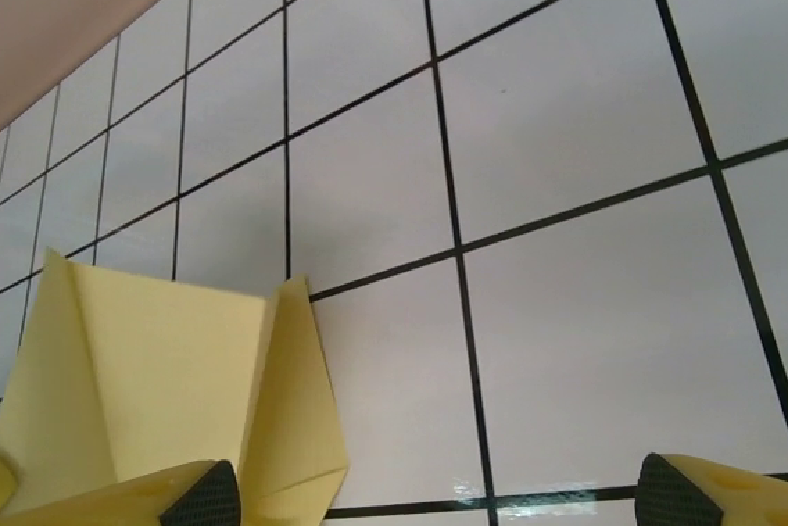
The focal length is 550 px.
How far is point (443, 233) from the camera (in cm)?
23.9
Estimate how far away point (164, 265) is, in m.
0.35
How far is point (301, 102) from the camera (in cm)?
31.4
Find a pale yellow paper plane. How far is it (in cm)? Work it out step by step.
Location: (143, 375)
Edge pixels: (14, 368), (346, 470)
Span in pixels = √((346 − 14)² + (470 − 368)²) = 347 px
Real span ≈ 13.0 cm
Depth = focal length × real span ÷ span in pixels = 550 × 13.0 ÷ 347 = 20.6 cm
